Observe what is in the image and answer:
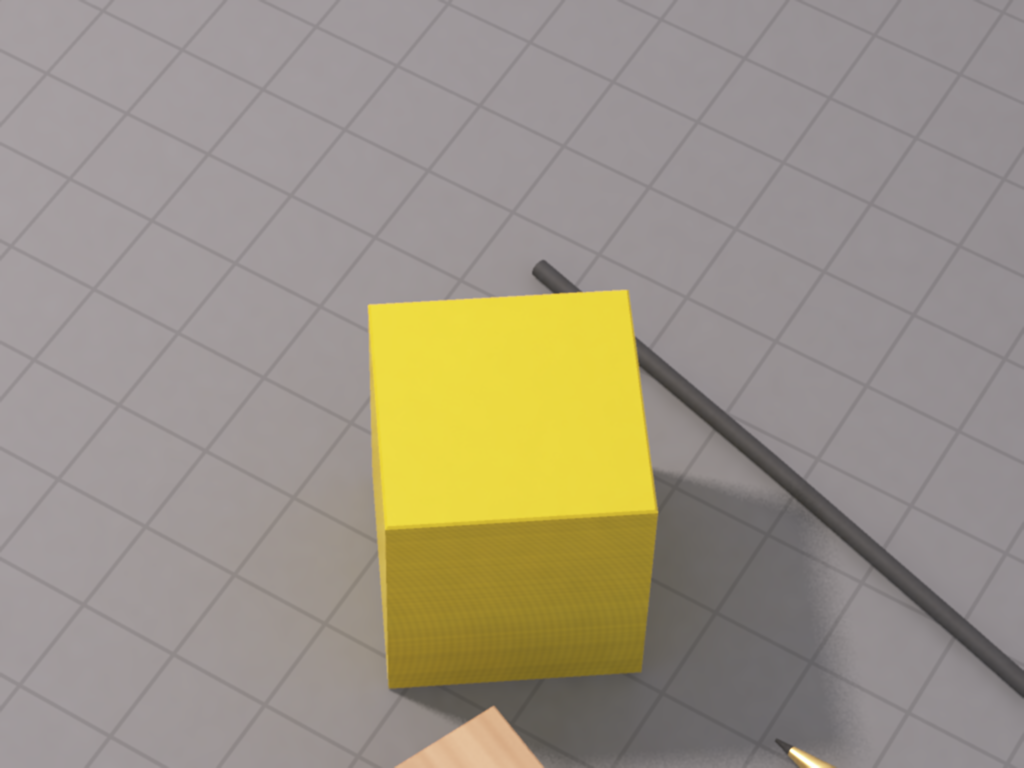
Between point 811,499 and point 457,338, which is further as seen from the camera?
point 811,499

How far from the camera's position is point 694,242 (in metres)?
0.81

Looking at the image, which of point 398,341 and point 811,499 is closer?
point 398,341

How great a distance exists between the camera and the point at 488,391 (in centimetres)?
69.9

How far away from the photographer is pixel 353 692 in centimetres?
73.4

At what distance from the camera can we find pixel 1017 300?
79.8cm

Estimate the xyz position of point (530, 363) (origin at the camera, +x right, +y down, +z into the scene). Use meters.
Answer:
(0.004, -0.004, 0.704)

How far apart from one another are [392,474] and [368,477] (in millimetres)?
79

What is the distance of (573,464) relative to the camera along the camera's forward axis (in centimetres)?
68.9

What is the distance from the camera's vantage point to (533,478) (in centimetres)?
68.7

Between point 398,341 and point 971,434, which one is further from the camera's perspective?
point 971,434

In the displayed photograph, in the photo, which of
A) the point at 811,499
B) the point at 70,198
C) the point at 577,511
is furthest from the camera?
the point at 70,198

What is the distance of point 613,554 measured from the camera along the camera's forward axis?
0.69m

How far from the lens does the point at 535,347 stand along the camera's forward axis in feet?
2.32

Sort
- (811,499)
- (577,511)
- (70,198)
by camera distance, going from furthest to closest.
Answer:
(70,198)
(811,499)
(577,511)

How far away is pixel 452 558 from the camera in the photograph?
2.268 ft

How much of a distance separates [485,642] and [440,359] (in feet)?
0.21

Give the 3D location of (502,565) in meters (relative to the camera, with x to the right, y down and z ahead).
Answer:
(-0.002, 0.038, 0.695)

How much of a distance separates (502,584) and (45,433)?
130mm

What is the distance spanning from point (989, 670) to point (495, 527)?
0.419 ft

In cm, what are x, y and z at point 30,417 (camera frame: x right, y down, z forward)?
(-11.1, 0.8, 77.3)

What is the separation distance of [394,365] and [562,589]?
0.06 m

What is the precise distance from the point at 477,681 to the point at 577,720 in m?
0.02
